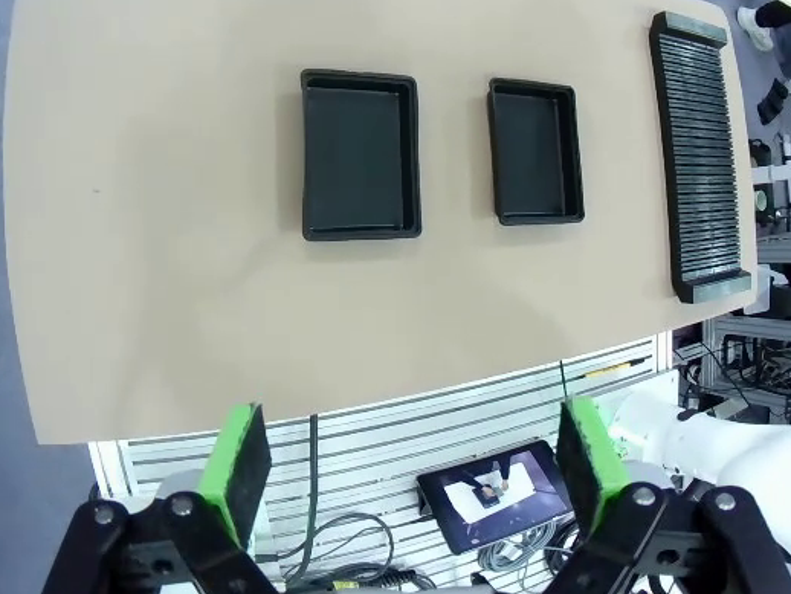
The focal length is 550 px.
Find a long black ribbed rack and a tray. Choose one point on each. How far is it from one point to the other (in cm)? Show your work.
Long black ribbed rack: pixel (684, 46), depth ≈ 82.9 cm
Tray: pixel (359, 115), depth ≈ 63.2 cm
Difference across the image ≈ 56.5 cm
Depth difference = 82.9 − 63.2 = 19.7 cm
Straight-line distance = √(difference across the image² + depth difference²) = √(56.5² + 19.7²) = 59.8 cm
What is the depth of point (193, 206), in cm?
56.3
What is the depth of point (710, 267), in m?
0.850
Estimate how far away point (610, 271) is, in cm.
78.5
